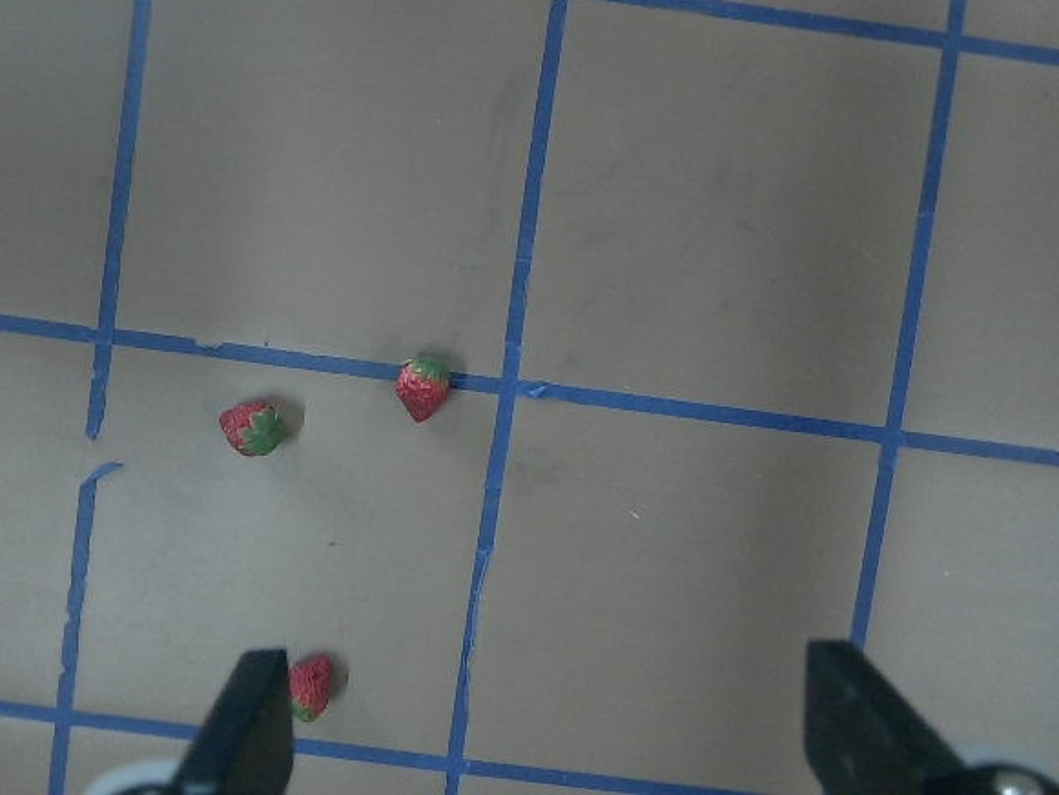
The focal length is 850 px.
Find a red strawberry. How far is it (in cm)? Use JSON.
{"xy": [425, 380], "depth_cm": 48.4}
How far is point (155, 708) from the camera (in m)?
0.525
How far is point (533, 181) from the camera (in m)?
0.501
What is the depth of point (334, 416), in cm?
51.2
